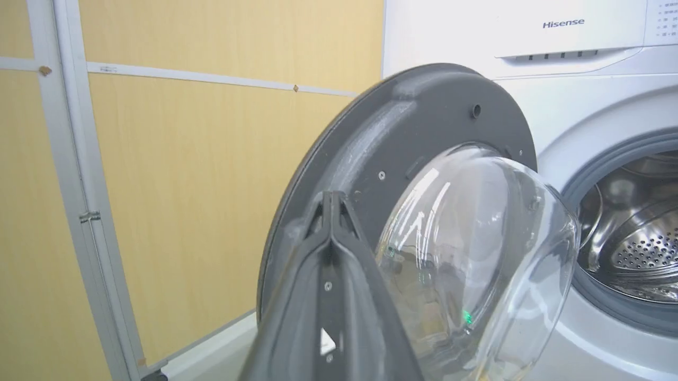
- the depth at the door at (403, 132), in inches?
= 8.9
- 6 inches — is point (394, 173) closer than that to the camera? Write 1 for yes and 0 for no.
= 0
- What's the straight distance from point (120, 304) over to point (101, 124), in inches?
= 14.6
